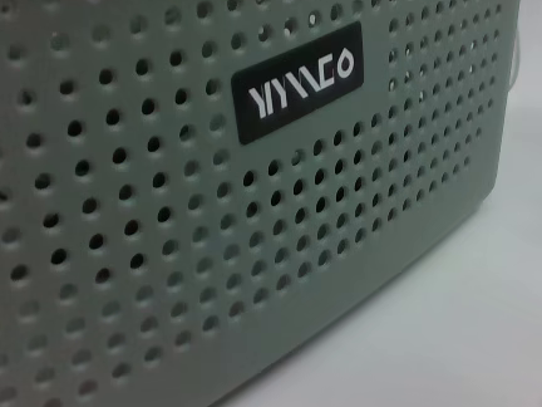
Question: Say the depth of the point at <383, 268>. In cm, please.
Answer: 30.0 centimeters

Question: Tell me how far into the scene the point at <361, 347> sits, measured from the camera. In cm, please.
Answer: 28.4 centimeters

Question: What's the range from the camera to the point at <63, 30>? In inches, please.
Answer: 6.8 inches

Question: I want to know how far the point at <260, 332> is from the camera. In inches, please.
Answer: 9.9 inches

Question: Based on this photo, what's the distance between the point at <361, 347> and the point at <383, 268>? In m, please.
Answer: 0.034 meters

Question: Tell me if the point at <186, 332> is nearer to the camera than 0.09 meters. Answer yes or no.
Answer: No

